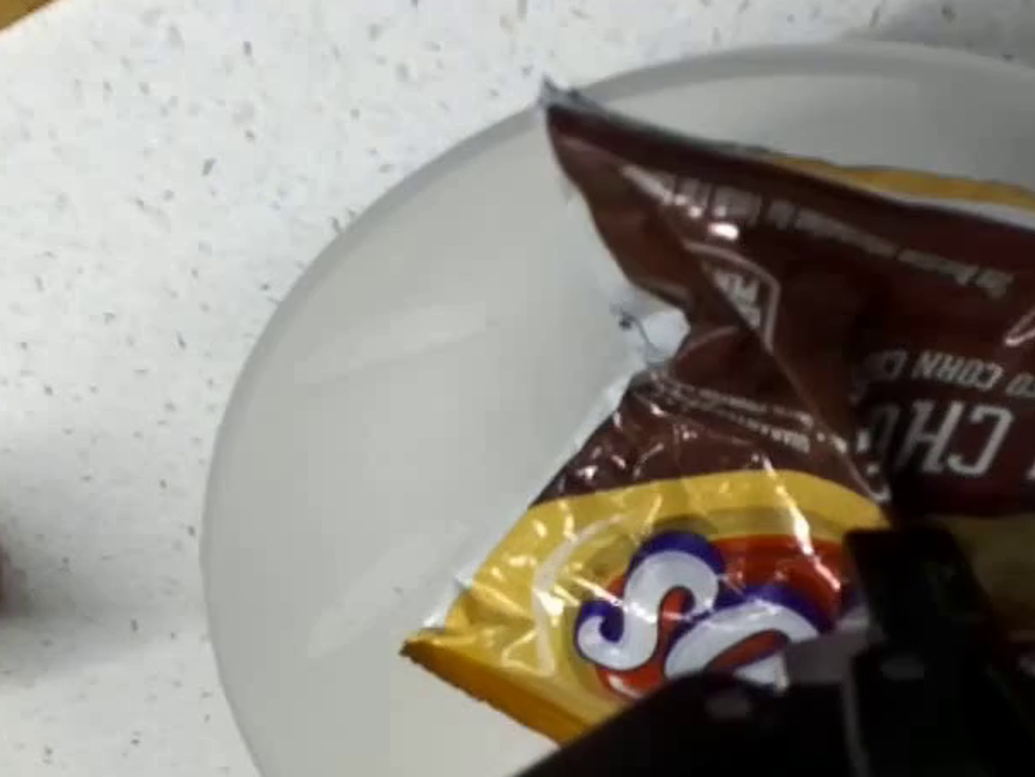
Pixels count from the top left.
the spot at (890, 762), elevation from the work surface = 15.9 centimetres
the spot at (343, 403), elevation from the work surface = 7.8 centimetres
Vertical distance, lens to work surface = 23.7 centimetres
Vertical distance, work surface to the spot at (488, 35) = 0.0 centimetres
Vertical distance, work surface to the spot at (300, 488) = 8.0 centimetres
